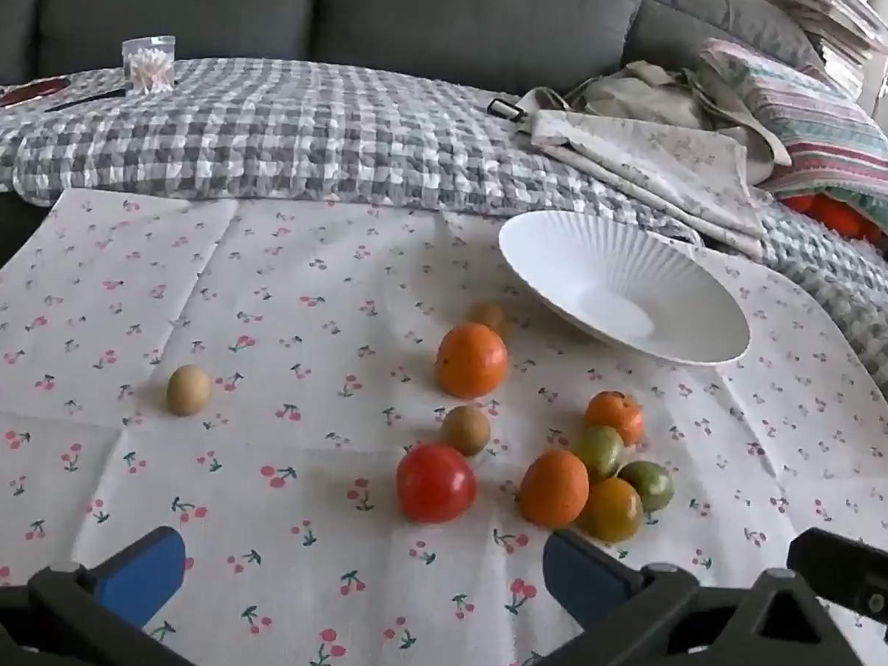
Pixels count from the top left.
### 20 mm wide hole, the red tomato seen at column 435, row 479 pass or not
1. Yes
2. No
2.

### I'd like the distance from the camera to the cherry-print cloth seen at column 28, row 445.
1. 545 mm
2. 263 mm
2.

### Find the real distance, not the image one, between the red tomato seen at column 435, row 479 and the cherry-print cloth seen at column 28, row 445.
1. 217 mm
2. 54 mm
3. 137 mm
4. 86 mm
1.

